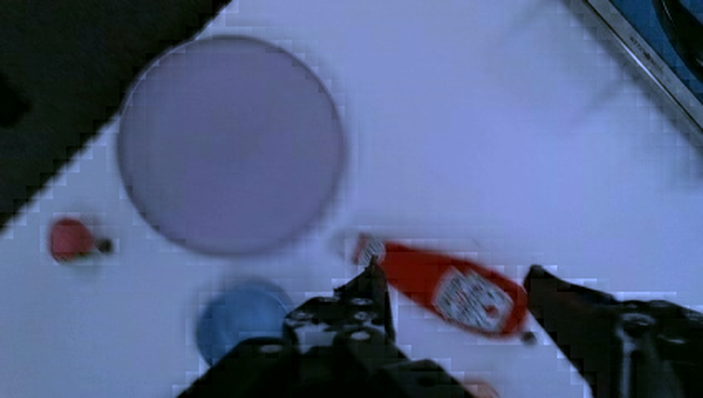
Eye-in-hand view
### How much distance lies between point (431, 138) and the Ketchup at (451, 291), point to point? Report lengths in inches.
6.9 inches or so.

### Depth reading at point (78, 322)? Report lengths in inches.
Roughly 22.5 inches from the viewpoint.

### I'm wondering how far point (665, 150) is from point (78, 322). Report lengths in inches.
It's about 27.5 inches.

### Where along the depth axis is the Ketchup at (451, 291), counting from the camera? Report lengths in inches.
21.6 inches, roughly.

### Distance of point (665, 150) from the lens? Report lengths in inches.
It's about 23.7 inches away.

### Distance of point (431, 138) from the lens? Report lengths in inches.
23.5 inches, roughly.

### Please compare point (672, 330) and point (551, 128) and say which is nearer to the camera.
Point (672, 330) sits closer.

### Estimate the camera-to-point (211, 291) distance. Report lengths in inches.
Looks like 22.6 inches.

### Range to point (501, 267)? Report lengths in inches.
It's 23.2 inches away.

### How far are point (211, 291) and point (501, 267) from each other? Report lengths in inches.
It's about 13.0 inches.

